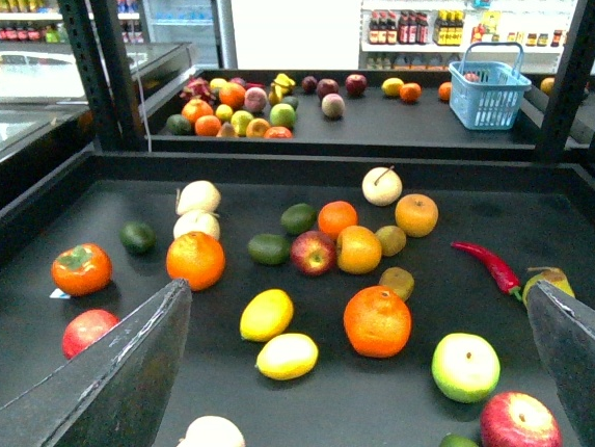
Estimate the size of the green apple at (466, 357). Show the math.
Physical span ≈ 8.6 cm
Opposite edges: (460, 401), (471, 333)
Span in pixels = √((471 - 460)² + (401 - 333)²) = 69 px
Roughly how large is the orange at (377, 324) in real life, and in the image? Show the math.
Physical span ≈ 9.6 cm
Opposite edges: (377, 286), (377, 357)
Span in pixels = 357 - 286 = 71 px
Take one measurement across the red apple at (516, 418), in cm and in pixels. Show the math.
Physical span ≈ 7.9 cm
Opposite edges: (480, 418), (555, 418)
Span in pixels = 555 - 480 = 75 px
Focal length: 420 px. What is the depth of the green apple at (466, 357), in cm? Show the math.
Distance from the camera = focal length · physical span / span in pixels = 420 · 8.6 / 69 = 52.3 cm
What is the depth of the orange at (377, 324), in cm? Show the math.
Distance from the camera = focal length · physical span / span in pixels = 420 · 9.6 / 71 = 56.8 cm
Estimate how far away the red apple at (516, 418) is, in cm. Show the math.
Distance from the camera = focal length · physical span / span in pixels = 420 · 7.9 / 75 = 44.2 cm
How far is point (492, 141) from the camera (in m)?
1.351
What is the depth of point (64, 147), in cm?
104.8
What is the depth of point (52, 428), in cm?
6.0
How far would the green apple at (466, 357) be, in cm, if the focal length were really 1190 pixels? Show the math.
Distance from the camera = focal length · physical span / span in pixels = 1190 · 8.6 / 69 = 148.3 cm
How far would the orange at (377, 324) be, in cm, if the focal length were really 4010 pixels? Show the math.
Distance from the camera = focal length · physical span / span in pixels = 4010 · 9.6 / 71 = 542.2 cm
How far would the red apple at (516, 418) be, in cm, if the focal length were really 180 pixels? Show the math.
Distance from the camera = focal length · physical span / span in pixels = 180 · 7.9 / 75 = 19.0 cm
